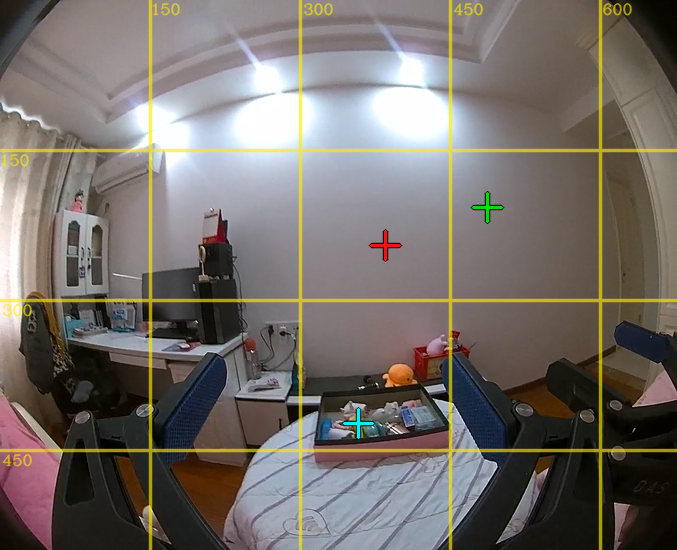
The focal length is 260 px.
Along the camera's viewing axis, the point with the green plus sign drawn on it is 1.61 meters out.
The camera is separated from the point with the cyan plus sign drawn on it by 0.49 meters.
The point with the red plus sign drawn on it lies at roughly 1.63 meters from the camera.
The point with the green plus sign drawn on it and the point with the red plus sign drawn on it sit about 0.85 meters from each other.
